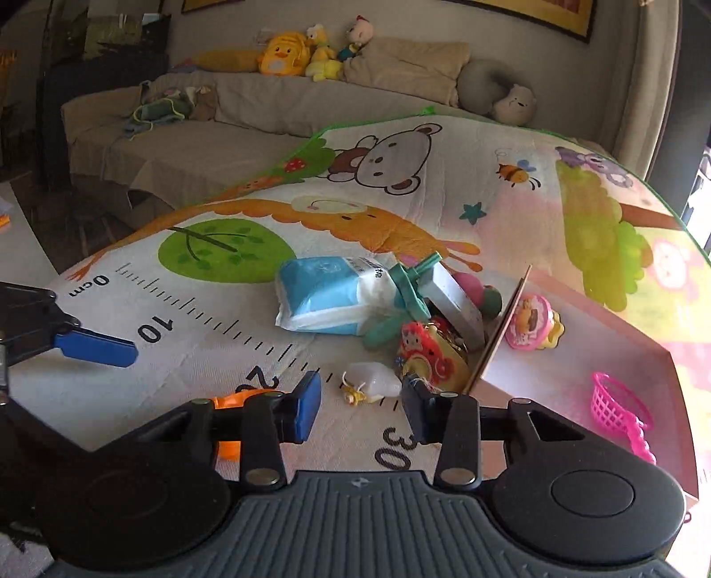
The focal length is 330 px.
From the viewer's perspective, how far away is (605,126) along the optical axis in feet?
2.330

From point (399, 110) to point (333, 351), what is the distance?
1.111 m

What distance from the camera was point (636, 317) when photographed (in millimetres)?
335

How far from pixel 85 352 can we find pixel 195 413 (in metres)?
0.136

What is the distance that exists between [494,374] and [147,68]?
262.3 cm

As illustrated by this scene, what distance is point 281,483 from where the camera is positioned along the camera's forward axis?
5.5 centimetres

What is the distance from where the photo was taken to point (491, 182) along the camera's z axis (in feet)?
1.684

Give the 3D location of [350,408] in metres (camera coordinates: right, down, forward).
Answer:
(-0.007, 0.074, 0.215)

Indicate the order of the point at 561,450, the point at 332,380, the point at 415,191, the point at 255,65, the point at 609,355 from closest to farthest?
the point at 561,450
the point at 332,380
the point at 609,355
the point at 415,191
the point at 255,65

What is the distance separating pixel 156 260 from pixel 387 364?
255 millimetres

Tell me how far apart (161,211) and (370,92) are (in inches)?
34.68

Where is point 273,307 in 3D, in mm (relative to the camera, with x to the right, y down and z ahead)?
(-76, 7, 283)

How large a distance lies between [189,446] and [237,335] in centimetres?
19.3

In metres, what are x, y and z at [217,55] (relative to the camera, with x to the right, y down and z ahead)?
(-0.772, -1.319, 1.308)

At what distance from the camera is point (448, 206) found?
0.553 meters

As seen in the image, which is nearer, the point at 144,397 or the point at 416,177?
the point at 144,397

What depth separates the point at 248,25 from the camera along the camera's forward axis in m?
1.331

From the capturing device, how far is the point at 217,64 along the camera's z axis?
52.02 inches

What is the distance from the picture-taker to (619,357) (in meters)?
0.266

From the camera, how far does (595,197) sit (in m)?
0.419

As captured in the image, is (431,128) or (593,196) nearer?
(593,196)

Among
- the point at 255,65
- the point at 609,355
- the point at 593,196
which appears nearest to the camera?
the point at 609,355

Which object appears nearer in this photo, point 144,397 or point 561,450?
point 561,450
